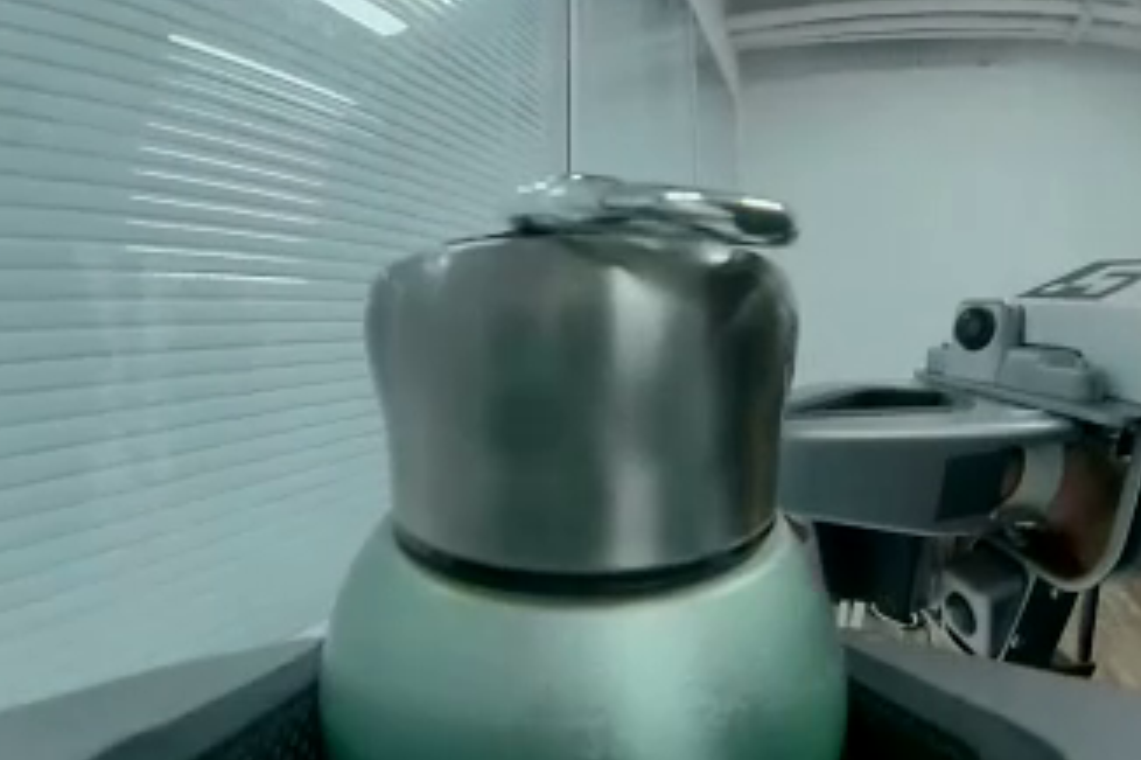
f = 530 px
breadth of the brushed steel lid: 6.2 cm
the small metal bottle at (579, 730) ↔ the brushed steel lid at (586, 394) distance: 4.6 cm
depth reading for the small metal bottle: 6.6 cm
